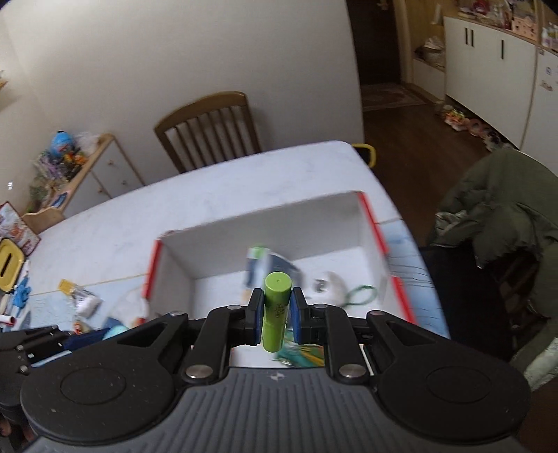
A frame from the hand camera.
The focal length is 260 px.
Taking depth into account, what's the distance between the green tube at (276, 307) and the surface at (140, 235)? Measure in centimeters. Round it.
49

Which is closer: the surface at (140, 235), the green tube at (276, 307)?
green tube at (276, 307)

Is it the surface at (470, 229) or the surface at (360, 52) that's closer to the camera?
surface at (470, 229)

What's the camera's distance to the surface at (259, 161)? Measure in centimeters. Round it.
58

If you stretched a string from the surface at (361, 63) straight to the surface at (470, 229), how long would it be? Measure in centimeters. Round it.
247

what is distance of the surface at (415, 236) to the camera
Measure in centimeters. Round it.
119

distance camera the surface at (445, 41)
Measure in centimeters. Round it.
139

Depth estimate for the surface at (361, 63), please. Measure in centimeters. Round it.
222

